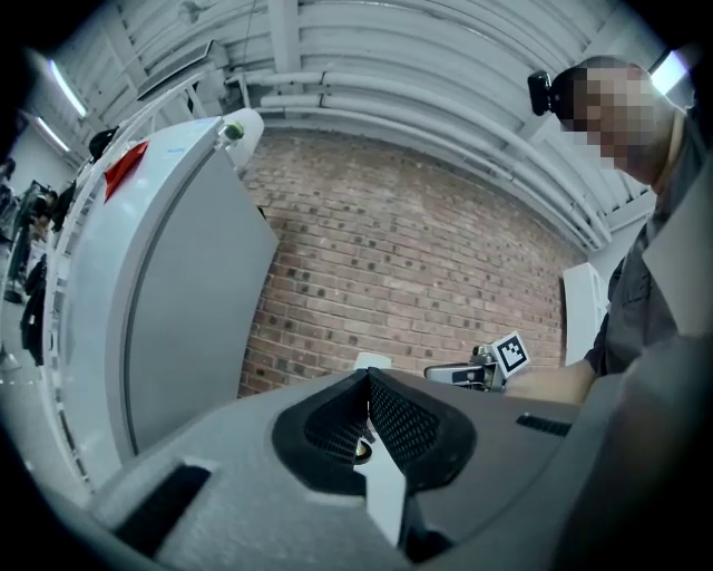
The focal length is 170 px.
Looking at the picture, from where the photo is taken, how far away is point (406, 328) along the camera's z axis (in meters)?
0.756

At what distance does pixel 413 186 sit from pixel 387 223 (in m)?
0.364

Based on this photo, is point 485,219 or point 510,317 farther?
point 485,219

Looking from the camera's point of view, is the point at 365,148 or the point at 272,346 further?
the point at 365,148

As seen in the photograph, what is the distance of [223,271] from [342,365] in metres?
0.577

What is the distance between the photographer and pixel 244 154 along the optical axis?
0.470 meters

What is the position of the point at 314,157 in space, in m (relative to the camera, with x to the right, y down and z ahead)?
(-0.303, -0.843, 0.939)

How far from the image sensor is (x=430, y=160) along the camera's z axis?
1.055 metres

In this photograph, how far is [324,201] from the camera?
86.3cm

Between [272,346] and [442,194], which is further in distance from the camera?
[442,194]

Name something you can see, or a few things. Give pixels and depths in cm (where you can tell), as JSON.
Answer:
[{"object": "brick wall", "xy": [413, 269], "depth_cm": 82.6}, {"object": "lamp", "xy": [370, 361], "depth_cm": 51.3}, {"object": "refrigerator", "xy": [178, 290]}]

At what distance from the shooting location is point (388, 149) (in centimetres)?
102.7

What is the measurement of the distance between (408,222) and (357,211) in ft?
0.949

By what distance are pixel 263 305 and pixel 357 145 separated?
47.62 inches

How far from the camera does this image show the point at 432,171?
102.2 cm

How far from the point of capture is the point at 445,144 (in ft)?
2.968

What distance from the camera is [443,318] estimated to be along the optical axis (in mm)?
785

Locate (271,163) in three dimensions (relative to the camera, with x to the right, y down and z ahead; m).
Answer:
(-0.592, -0.810, 0.898)
